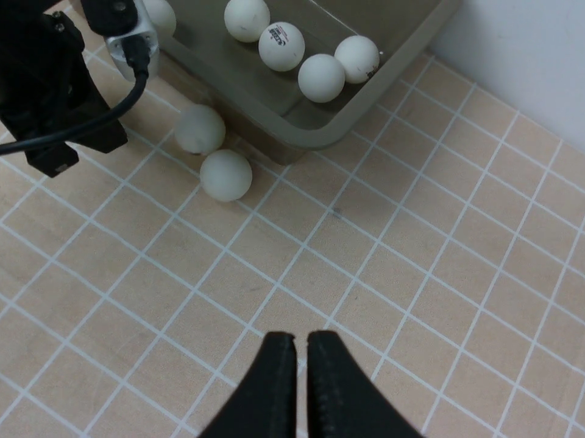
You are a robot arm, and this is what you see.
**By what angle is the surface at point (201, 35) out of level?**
about 0°

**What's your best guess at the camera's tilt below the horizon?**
about 63°

